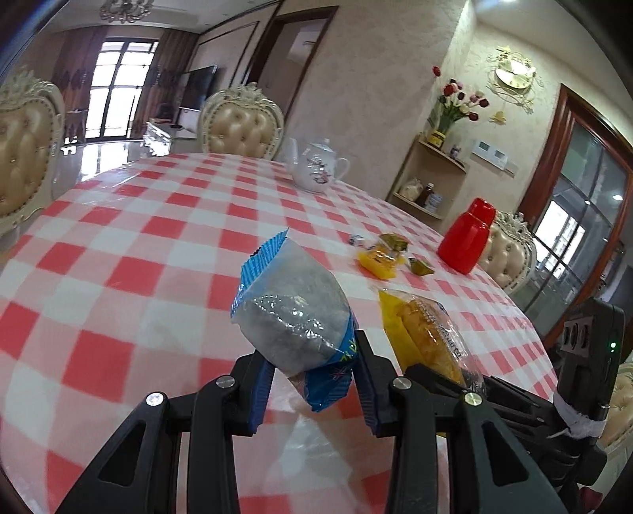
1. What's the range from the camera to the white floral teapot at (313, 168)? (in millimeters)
I'd estimate 636 millimeters.
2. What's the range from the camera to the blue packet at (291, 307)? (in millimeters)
I'd estimate 91 millimeters.
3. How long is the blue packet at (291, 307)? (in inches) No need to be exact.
About 3 inches, I think.
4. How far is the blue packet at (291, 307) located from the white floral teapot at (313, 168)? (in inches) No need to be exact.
25 inches
